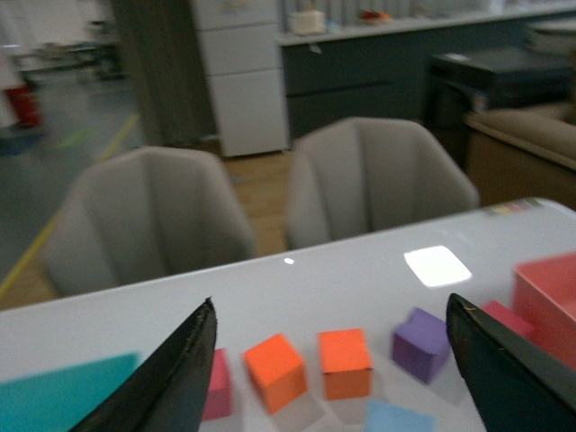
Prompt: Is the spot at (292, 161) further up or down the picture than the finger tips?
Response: In the picture, the spot at (292, 161) appears further up.

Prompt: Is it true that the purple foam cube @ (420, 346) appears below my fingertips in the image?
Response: Yes.

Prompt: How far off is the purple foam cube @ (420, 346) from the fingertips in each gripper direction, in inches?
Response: The move is 6.1 inches to the right, 11.0 inches down and 8.8 inches forward.

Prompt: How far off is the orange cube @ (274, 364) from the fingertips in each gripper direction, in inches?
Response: The move is 0.9 inches to the left, 11.6 inches down and 8.2 inches forward.

